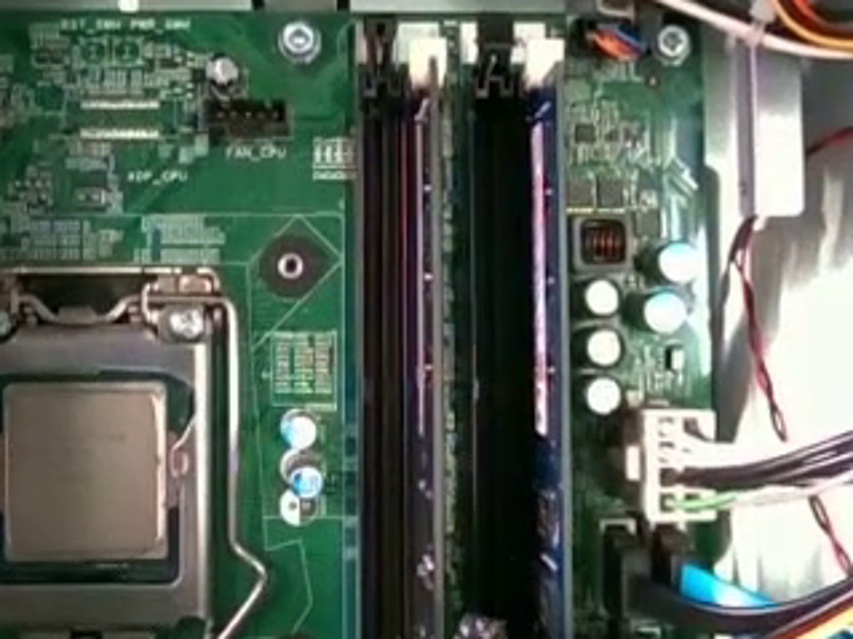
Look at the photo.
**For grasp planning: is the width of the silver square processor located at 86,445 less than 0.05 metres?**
yes

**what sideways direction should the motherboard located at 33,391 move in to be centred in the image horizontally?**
right

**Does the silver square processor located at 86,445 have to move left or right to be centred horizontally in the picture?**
right

